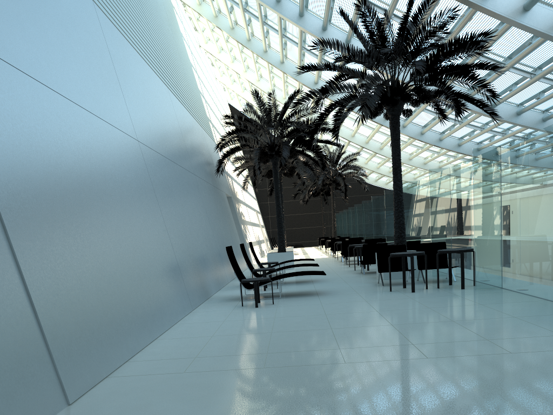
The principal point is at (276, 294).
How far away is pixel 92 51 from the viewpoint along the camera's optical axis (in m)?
7.50

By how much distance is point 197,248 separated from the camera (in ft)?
36.4

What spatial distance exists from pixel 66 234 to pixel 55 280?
69 centimetres

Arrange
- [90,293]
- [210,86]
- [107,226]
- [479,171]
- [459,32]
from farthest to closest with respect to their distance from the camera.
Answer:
[210,86], [459,32], [479,171], [107,226], [90,293]

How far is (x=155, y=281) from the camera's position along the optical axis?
7.30 metres

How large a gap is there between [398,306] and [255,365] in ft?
12.2

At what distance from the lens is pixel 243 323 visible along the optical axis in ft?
23.8

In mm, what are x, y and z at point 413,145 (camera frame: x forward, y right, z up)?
(26162, 7637, 8335)

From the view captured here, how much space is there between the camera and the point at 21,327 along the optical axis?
147 inches

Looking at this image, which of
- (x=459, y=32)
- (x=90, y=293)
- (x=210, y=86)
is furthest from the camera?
(x=210, y=86)

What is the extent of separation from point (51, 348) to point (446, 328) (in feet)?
14.7

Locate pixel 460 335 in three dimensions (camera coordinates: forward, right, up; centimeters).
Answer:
(552, 216, -48)

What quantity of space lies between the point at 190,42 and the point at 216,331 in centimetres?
2151

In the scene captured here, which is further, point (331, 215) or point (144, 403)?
point (331, 215)

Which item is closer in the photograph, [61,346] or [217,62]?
[61,346]

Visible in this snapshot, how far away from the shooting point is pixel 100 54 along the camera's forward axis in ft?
25.9

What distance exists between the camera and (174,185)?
34.7 feet

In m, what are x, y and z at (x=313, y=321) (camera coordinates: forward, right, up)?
(7.03, 0.55, -0.40)

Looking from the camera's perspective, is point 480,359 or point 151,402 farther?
point 480,359

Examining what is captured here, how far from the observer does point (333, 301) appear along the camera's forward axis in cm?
886

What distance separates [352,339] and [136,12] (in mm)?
10956

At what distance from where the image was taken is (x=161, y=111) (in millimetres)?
11483

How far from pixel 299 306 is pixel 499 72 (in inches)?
267
